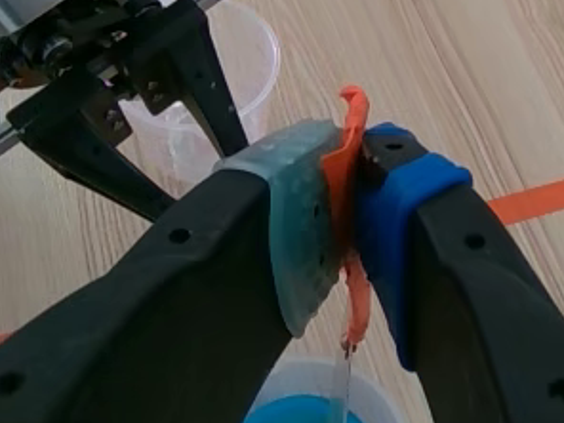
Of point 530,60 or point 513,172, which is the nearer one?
point 513,172

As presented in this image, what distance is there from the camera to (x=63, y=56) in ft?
0.892

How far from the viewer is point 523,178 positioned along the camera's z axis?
1.553 ft

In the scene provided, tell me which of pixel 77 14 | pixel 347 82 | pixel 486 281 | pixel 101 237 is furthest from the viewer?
pixel 347 82

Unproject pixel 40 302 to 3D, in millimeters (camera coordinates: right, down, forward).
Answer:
(-131, 49, 450)

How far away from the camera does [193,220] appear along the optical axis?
0.313ft

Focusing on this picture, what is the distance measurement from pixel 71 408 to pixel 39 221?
0.419 m

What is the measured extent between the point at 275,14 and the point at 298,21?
0.68 inches

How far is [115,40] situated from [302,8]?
11.02 inches

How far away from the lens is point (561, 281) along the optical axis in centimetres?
44.5

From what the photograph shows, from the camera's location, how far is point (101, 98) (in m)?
0.280

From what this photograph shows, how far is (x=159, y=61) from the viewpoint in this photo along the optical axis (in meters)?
0.281

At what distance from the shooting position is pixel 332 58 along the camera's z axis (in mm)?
515

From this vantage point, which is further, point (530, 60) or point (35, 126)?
point (530, 60)

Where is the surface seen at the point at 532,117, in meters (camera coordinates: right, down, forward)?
(0.172, -0.064, 0.492)

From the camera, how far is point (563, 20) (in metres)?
0.526

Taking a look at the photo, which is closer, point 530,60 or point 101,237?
point 101,237

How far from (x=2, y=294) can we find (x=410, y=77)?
282mm

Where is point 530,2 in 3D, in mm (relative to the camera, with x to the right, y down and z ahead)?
(186, -157, 532)

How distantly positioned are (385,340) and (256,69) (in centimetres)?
17.6

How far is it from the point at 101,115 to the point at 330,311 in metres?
0.207

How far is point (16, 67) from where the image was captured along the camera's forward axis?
0.274 meters

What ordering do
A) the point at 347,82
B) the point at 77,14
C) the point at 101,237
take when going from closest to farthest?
1. the point at 77,14
2. the point at 101,237
3. the point at 347,82
